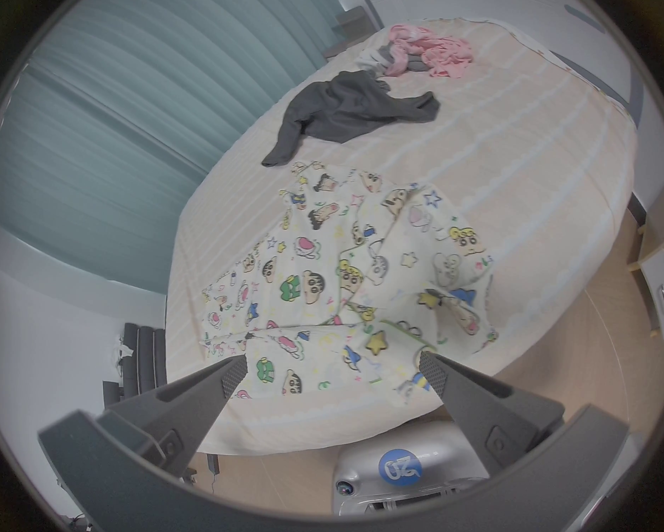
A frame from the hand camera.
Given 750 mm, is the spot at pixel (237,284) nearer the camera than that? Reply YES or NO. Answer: YES
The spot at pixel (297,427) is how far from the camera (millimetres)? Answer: 234
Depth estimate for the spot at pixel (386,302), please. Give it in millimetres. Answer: 235
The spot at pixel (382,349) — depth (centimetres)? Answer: 18.9
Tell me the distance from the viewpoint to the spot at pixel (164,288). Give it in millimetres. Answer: 1749
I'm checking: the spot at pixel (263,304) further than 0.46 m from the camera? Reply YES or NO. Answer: NO
